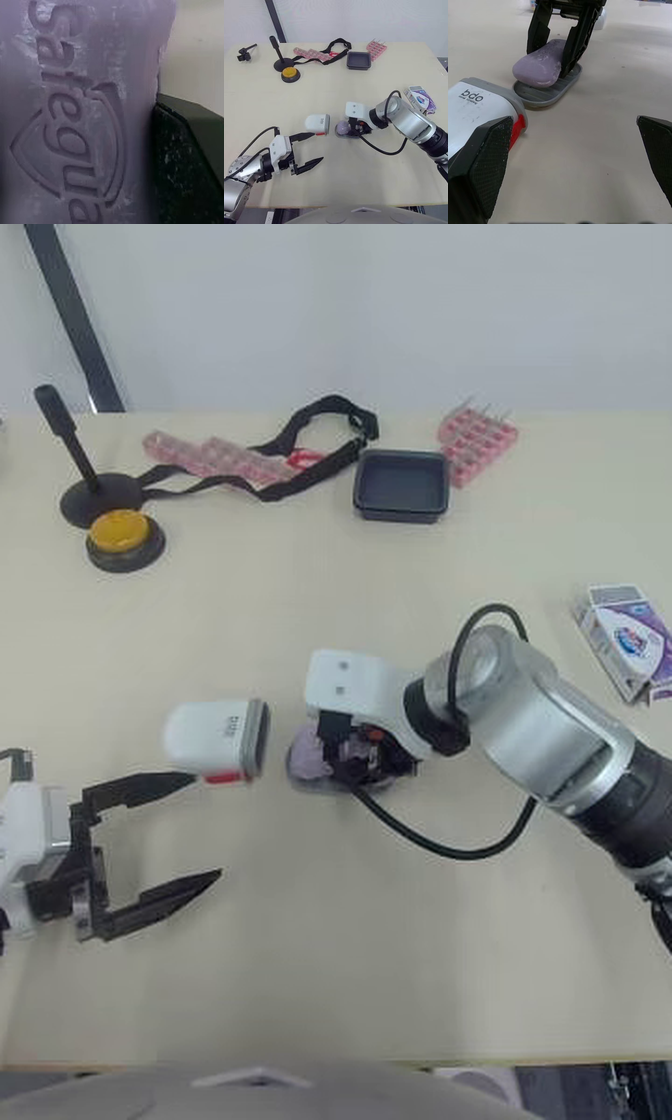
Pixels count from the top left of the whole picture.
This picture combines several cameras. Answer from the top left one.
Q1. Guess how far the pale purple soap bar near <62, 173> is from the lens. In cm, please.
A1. That's 8.0 cm.

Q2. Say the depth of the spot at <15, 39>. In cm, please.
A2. That's 7.8 cm.

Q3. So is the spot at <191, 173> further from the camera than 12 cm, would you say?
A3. No.

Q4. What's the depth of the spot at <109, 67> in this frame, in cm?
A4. 8.0 cm from the camera.

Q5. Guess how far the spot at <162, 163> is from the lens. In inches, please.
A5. Maybe 3.4 in.

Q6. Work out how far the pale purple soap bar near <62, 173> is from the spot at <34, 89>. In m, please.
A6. Close to 0.016 m.

